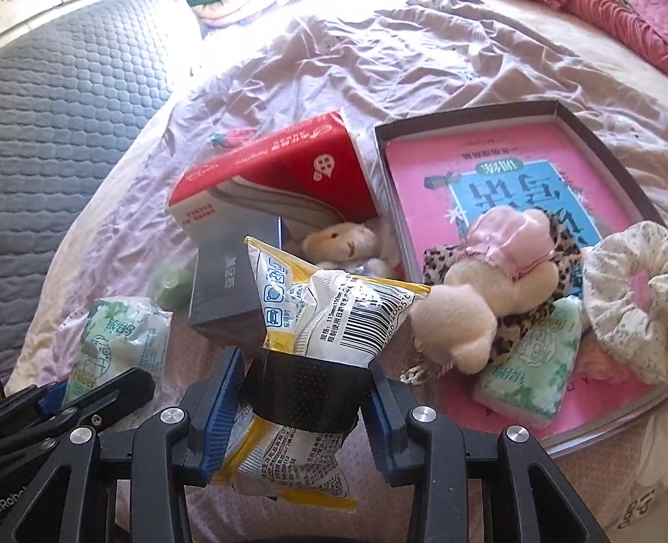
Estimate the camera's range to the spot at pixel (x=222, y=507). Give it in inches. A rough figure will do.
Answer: roughly 7 inches
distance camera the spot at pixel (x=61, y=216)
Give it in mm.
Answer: roughly 508 millimetres
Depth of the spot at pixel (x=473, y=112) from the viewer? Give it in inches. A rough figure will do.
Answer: roughly 11 inches
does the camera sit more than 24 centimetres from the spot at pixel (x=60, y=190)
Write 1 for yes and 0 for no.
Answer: 1
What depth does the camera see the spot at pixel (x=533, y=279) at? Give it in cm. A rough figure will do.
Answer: roughly 14 centimetres
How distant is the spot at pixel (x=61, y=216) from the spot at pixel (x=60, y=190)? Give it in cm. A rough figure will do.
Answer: roughly 7 centimetres
